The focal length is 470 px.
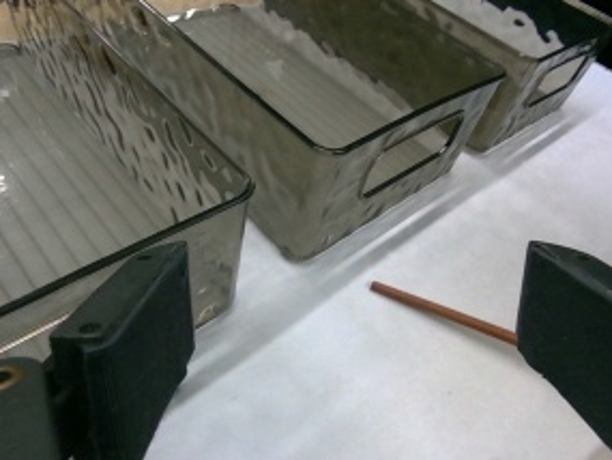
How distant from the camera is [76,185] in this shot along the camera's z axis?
25.0 centimetres

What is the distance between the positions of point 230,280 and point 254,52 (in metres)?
0.242

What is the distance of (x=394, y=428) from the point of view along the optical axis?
0.195 metres

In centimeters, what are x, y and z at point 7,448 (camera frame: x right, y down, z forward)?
(-3.3, 2.4, 5.1)

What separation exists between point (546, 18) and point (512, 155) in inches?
5.49

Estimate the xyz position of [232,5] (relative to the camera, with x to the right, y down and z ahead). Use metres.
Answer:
(-0.065, -0.200, 0.419)

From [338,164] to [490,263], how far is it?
0.131 m

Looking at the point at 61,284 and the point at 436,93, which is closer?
the point at 61,284

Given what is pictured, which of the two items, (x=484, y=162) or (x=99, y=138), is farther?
(x=484, y=162)

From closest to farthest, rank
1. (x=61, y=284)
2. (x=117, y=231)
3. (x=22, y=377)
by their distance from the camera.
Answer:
1. (x=22, y=377)
2. (x=61, y=284)
3. (x=117, y=231)

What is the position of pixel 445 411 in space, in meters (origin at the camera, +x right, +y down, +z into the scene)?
(0.062, 0.081, 0.205)

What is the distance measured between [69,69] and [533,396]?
297mm

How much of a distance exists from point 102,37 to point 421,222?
196mm

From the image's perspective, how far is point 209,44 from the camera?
0.371 m

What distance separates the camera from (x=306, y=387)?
0.200m

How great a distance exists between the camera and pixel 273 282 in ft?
0.769

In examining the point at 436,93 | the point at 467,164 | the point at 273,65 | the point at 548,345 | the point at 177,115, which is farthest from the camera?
the point at 273,65

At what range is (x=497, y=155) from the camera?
1.134ft

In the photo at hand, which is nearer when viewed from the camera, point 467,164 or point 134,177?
point 134,177

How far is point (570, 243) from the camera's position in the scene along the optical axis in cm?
29.5

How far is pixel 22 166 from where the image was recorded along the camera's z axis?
0.253 meters

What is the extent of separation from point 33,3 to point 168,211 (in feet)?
0.483

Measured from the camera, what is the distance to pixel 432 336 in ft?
0.754
